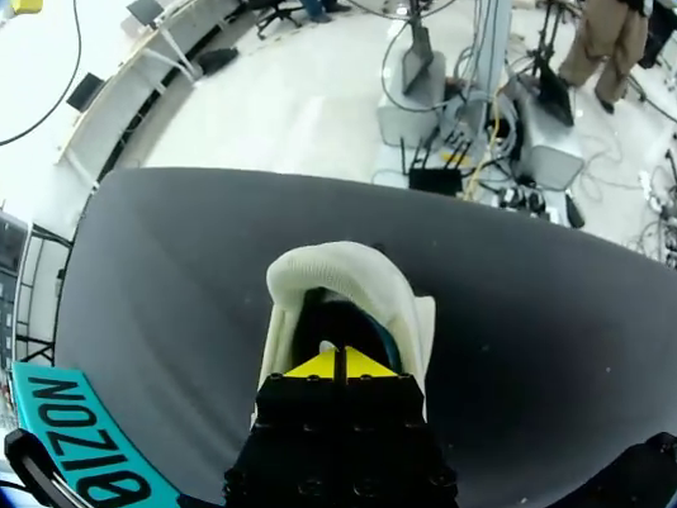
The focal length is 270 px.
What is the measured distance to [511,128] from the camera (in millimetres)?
733

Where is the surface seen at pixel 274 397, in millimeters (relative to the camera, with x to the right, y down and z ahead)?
(-20, 45, 73)

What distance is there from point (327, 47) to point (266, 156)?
105.9 cm

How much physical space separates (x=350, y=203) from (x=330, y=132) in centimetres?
113.9

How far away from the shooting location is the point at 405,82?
0.777m

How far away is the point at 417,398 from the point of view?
7.5 centimetres

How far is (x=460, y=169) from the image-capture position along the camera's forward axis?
2.867 feet

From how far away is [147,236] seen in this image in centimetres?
29.7

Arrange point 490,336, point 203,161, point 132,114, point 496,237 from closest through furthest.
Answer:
point 490,336
point 496,237
point 203,161
point 132,114

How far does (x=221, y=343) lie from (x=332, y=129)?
4.023ft

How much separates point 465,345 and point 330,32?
2.344 metres

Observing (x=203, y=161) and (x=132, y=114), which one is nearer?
(x=203, y=161)

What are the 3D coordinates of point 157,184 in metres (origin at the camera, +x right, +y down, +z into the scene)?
(-0.272, -0.103, 0.327)

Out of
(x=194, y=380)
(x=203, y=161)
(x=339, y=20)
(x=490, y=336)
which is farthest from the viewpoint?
(x=339, y=20)

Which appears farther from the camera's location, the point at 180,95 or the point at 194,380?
the point at 180,95

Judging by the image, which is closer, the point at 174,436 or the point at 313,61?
the point at 174,436

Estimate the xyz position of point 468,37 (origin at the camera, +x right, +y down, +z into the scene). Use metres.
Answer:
(0.935, -1.563, 1.288)

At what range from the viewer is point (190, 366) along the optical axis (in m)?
0.221

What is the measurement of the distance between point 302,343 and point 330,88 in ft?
5.187

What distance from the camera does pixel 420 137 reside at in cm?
86.0

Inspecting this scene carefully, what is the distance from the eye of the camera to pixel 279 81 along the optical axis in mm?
1505

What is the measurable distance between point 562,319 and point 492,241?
0.296ft

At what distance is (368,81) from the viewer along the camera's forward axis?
1.285m
